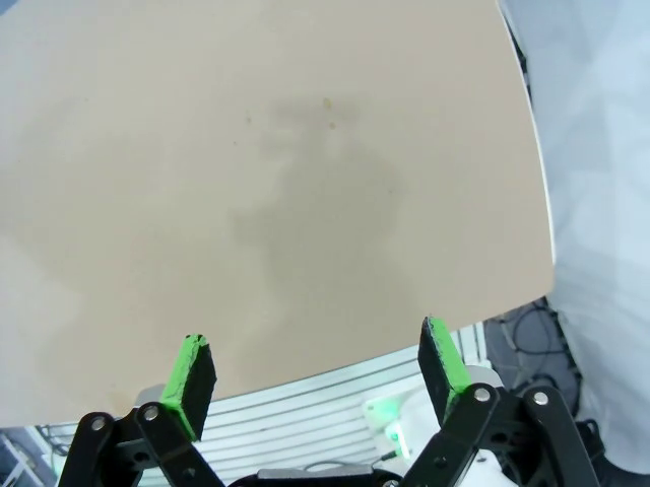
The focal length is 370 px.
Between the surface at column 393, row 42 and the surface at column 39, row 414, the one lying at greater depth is the surface at column 39, row 414.
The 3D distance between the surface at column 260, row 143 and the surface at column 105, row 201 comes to 186 mm.
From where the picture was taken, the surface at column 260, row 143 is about 354 mm away.
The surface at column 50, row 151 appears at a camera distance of 333 mm.
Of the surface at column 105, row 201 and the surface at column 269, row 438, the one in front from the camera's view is the surface at column 105, row 201.
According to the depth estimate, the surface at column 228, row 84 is 337 mm from the camera.
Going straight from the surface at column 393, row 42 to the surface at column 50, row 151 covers 407 mm.
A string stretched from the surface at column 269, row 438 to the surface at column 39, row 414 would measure 419 mm.
